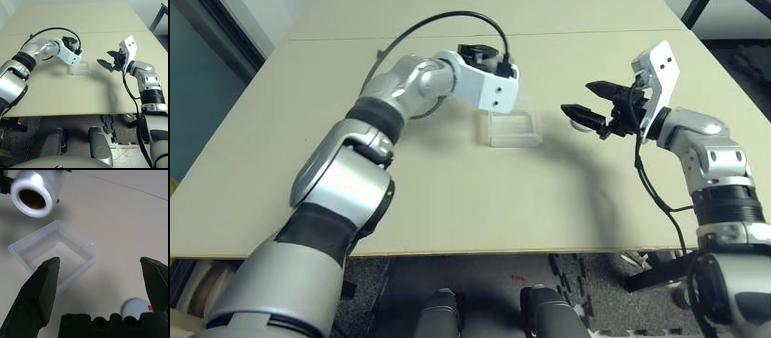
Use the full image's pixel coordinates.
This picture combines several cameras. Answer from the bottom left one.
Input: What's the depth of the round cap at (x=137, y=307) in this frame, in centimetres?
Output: about 19.4 centimetres
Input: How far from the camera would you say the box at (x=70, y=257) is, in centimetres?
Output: about 26.1 centimetres
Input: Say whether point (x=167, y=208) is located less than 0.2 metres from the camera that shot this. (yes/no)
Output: no
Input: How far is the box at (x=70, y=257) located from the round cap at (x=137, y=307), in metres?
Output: about 0.140 metres
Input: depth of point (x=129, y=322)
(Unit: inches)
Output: about 2.4 inches
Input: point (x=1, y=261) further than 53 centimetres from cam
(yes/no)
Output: no
